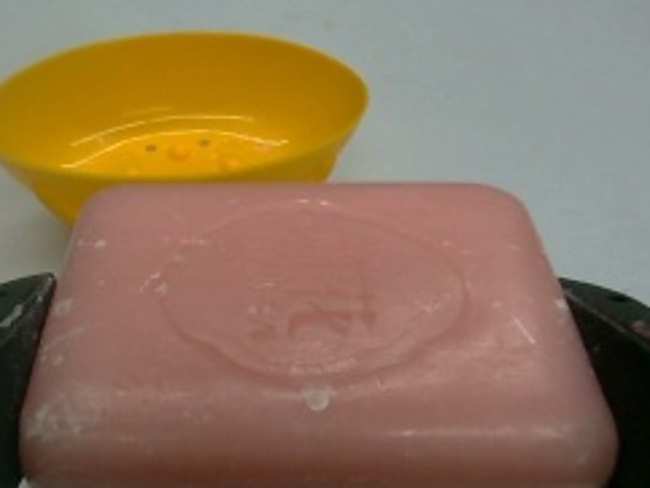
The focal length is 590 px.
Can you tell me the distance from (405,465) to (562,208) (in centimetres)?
21.9

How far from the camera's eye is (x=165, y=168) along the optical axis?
214mm

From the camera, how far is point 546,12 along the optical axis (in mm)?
375

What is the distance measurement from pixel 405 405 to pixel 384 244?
0.085 ft

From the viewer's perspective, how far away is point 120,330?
2.92 inches

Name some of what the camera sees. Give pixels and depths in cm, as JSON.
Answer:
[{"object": "yellow dish", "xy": [173, 111], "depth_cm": 22.1}]

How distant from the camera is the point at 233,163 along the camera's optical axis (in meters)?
0.218

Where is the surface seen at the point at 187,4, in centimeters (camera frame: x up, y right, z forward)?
(13.7, -7.9, 33.2)

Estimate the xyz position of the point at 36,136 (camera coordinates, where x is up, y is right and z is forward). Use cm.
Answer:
(3.8, -10.0, 19.2)

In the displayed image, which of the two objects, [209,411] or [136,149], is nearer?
[209,411]

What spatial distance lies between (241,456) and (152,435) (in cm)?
1.1

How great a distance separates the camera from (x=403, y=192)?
0.097 meters

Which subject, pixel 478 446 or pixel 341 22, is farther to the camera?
pixel 341 22

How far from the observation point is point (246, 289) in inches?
3.18

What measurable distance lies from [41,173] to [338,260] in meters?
0.113

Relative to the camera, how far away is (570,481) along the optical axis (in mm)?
73

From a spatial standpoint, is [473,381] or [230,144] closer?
[473,381]

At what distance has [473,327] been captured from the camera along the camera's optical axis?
0.081 m
